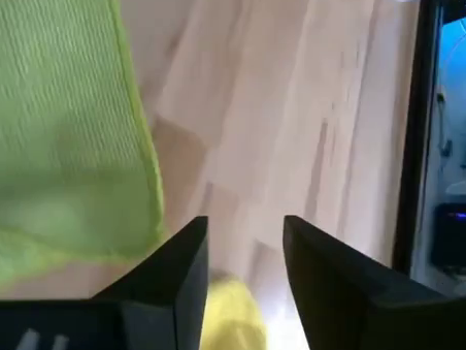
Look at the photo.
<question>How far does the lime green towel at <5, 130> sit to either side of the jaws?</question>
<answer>Left by 9.5 cm</answer>
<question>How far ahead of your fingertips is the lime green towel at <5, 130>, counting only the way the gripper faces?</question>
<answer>Roughly 3.5 cm</answer>
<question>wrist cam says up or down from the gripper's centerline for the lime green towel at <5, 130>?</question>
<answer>Up</answer>
